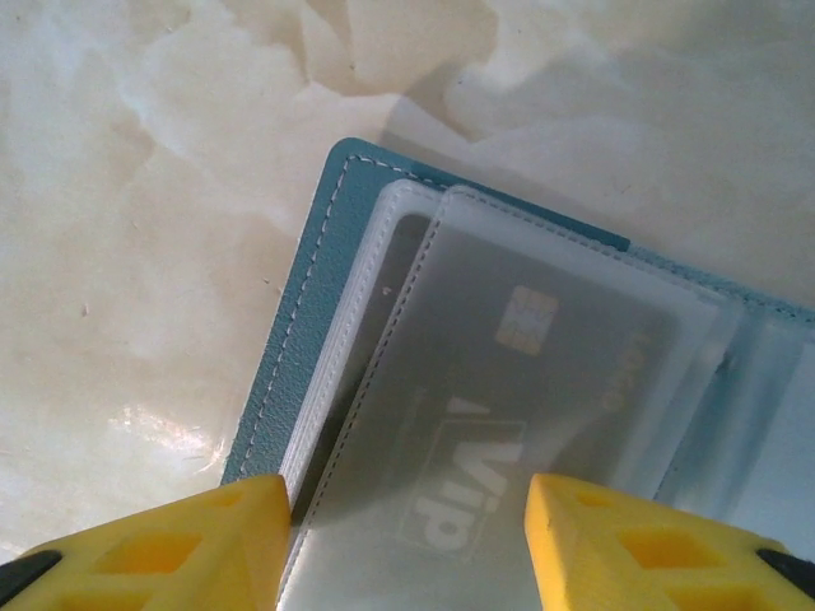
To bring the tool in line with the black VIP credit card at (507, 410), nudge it right.
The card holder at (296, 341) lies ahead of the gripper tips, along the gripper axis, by 16 millimeters.
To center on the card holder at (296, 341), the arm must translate left.
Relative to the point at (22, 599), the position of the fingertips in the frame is higher.
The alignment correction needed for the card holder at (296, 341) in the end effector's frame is 22 millimeters to the left and 25 millimeters up.
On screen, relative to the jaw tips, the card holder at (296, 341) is higher.
